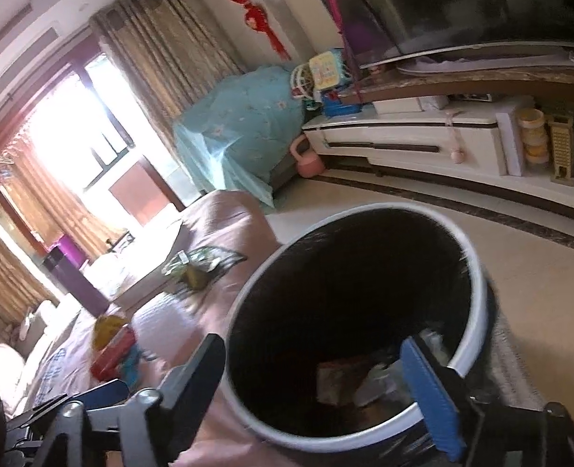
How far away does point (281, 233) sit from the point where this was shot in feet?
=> 4.7 ft
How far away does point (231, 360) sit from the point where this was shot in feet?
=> 0.7 ft
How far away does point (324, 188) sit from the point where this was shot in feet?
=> 5.2 ft
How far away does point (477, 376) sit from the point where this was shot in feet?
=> 0.4 ft
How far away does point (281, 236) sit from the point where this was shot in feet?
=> 4.6 ft
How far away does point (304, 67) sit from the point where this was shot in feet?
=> 4.8 ft
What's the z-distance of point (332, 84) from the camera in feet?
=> 4.3 ft
